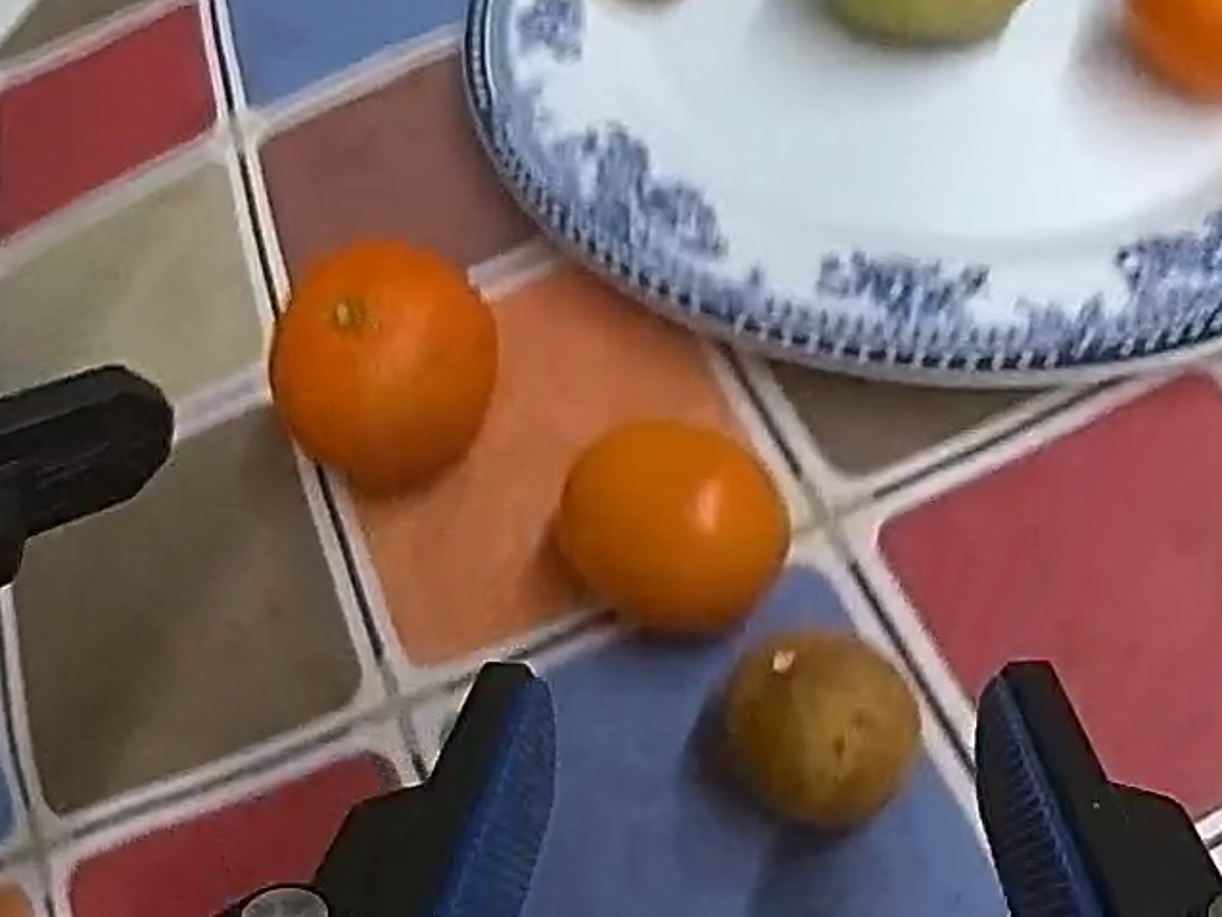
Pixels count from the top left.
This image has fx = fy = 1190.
**Question:** If you had to point to where the blue-and-white plate near (940, 246) isn't, would you point left or right of centre?
**Answer:** left

**Question:** Would cropping away the right half of this picture keep the brown kiwi-like fruit near (820, 726) in view?
**Answer:** no

